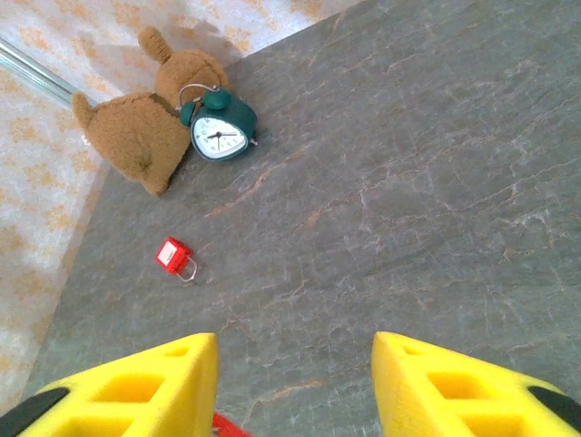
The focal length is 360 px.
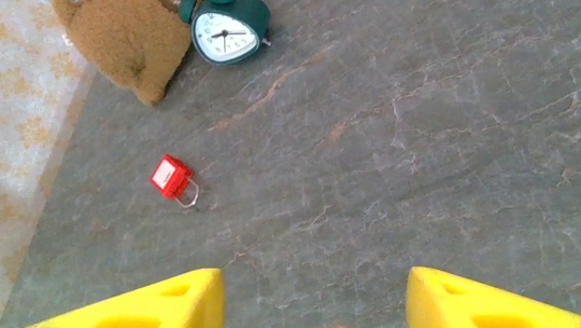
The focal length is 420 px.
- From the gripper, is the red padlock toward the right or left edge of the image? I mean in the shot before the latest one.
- Left.
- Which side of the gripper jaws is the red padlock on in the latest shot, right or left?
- Left.
